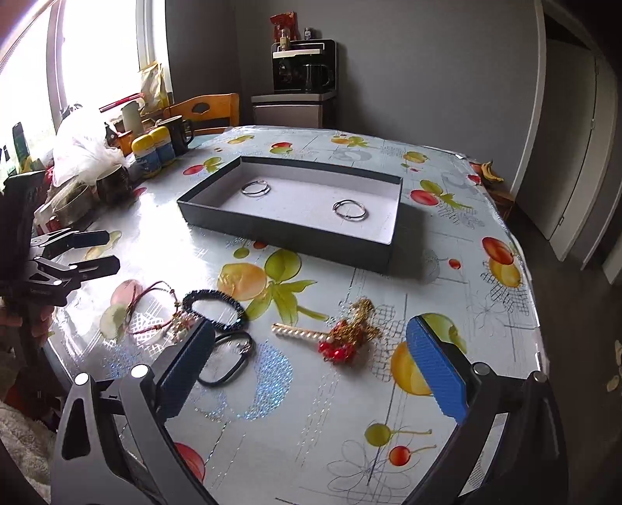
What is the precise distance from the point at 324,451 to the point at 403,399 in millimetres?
73

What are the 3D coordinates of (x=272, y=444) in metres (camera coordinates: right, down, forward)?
(-0.026, 0.136, 0.131)

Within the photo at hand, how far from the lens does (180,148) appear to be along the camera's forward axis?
22.87 inches

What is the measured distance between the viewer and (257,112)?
111.2 centimetres

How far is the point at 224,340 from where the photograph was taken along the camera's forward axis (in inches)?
7.72

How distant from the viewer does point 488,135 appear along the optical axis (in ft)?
3.32

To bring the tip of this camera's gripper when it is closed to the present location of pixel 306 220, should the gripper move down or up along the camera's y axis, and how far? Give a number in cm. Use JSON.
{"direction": "up", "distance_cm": 8.2}

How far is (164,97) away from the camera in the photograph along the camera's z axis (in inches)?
31.86

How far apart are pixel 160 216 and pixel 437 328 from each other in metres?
0.43

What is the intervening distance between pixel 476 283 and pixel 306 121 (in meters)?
1.13

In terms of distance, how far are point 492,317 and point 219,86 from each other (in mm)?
1692

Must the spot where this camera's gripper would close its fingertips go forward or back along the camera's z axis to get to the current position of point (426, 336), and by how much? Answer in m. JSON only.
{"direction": "back", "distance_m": 0.040}

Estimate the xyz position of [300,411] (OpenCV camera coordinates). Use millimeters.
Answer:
(-5, 117, 151)

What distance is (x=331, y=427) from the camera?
14.0cm

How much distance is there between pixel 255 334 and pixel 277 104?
1221 mm

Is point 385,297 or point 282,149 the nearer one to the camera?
point 385,297

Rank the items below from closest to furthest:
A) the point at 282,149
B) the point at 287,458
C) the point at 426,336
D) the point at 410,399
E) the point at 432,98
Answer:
1. the point at 426,336
2. the point at 287,458
3. the point at 410,399
4. the point at 282,149
5. the point at 432,98

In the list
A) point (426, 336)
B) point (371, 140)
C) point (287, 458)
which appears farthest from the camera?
point (371, 140)

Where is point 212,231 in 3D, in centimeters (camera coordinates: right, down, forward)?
(-13.2, -3.3, 31.3)

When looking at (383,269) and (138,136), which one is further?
(138,136)

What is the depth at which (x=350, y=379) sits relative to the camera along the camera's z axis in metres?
0.17

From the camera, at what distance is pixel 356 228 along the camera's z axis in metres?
0.30

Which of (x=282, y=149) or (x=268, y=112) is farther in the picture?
(x=268, y=112)

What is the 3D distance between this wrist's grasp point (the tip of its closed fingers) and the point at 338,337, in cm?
6.2

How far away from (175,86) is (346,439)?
1.46m

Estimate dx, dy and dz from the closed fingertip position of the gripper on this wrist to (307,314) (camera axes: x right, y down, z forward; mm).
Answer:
(-1, 18, 87)

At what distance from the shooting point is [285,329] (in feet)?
0.65
